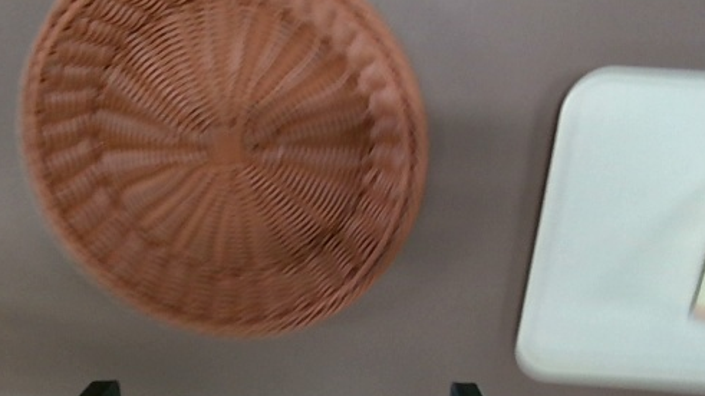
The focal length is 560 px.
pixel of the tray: column 628, row 218
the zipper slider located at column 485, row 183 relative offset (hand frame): no zipper slider in view
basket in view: true
